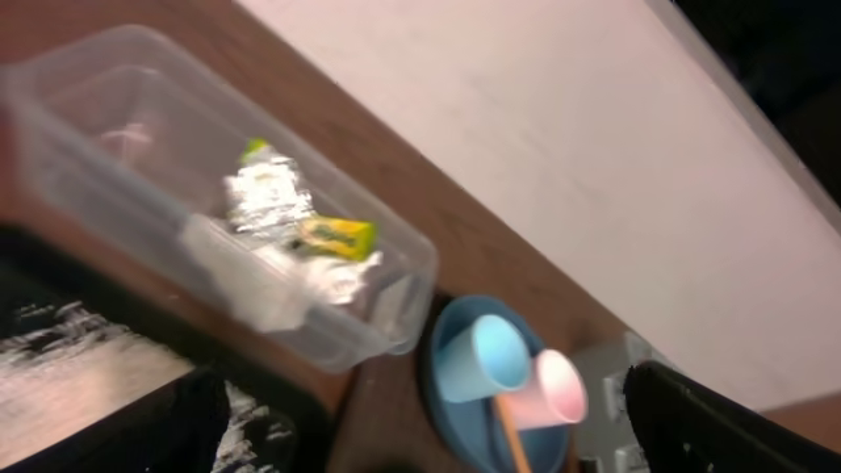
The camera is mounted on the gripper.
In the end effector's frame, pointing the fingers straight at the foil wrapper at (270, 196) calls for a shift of 137 mm to the left and 62 mm down.
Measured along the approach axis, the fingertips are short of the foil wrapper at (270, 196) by 286 mm.
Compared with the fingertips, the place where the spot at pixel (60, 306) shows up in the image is higher.
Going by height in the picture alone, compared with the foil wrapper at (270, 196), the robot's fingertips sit lower.
